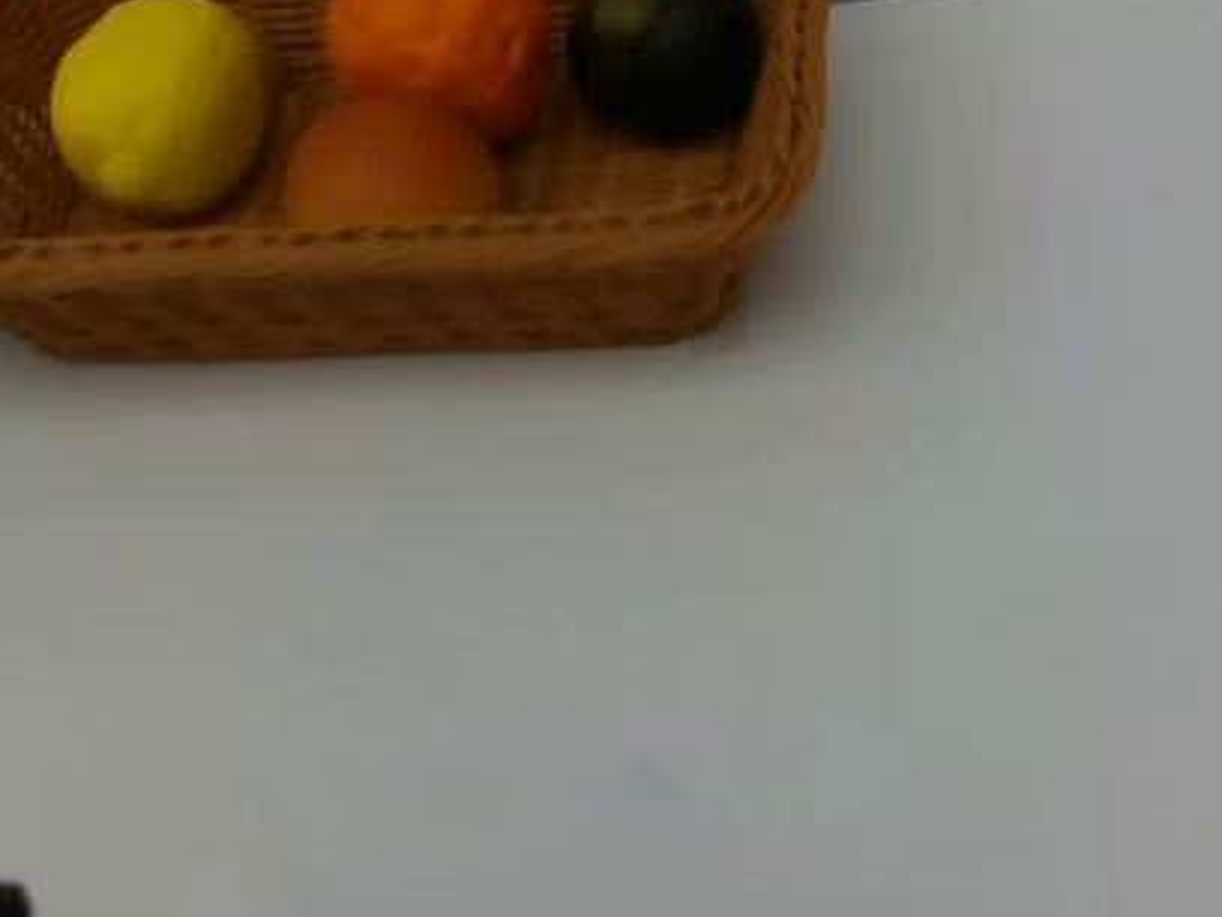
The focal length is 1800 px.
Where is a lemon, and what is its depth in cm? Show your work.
Location: (160, 85)
Endpoints: (52, 103), (265, 103)
Span in pixels = 265 - 52 = 213 px
Physical span ~ 6.9 cm
Distance from the camera = focal length * physical span / span in pixels = 1800 * 6.9 / 213 = 58.3 cm
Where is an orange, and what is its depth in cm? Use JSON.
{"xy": [432, 22], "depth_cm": 58.4}
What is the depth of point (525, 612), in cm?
49.5
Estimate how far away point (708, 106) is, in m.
0.603
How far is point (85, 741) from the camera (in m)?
0.486
